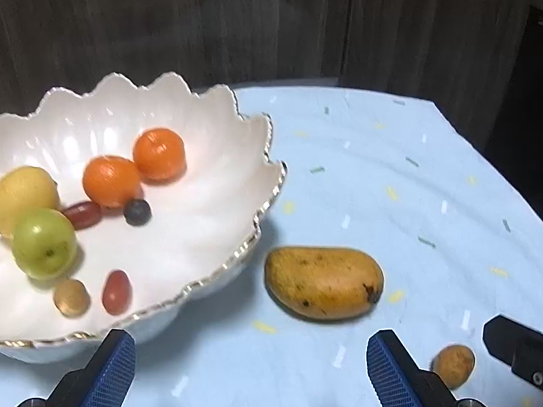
**Question:** The mango @ (323,283): how long, in inches?
**Answer:** 2.8 in

**Question:** Does the mango @ (323,283) stretch wider than 2.3 in? (Y/N)
**Answer:** N

**Question:** Give the 3D distance separating the dark berry @ (136,210) and the scalloped white bowl @ (200,237). (in inches)
**Answer:** 2.1 in

